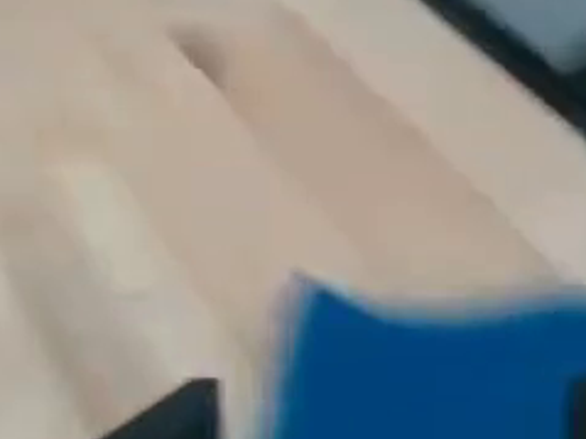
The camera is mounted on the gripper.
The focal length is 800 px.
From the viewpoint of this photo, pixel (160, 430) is 8.7 centimeters away.
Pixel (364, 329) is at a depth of 22.3 centimeters.
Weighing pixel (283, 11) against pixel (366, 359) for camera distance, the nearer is pixel (366, 359).
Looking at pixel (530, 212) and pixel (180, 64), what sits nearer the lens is pixel (530, 212).
